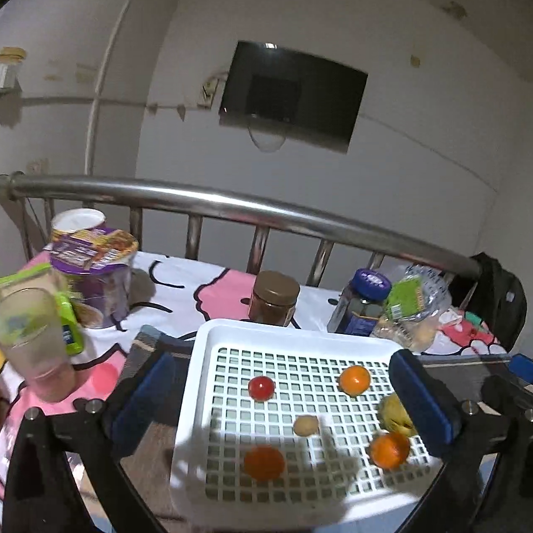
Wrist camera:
[request] If a box is put right beside the brown-lidded jar at column 275, row 298 on its left-hand side in the picture, is it horizontally closer to the bagged snack than the brown-lidded jar at column 275, row 298 is?
[reply] no
[request] Which way could the yellow fruit at column 396, row 416 slide in the image and risk hitting the small brown fruit at column 306, row 425, right or left?
[reply] left
[request] Which edge should a side-to-side scan start from, left or right, if the purple cup is meant to come ahead of the blue-lidded jar at column 363, row 302?
[reply] left
[request] Does `assert z(the small brown fruit at column 306, row 425) >= z(the bagged snack)` pass, with z the distance along the camera's optical axis?
[reply] no
[request] Does the blue-lidded jar at column 363, row 302 fail to be farther from the camera than the small brown fruit at column 306, row 425?
[reply] no
[request] If this photo were flipped upside down, would the brown-lidded jar at column 275, row 298 appear below the red tomato at column 261, row 388?
[reply] yes
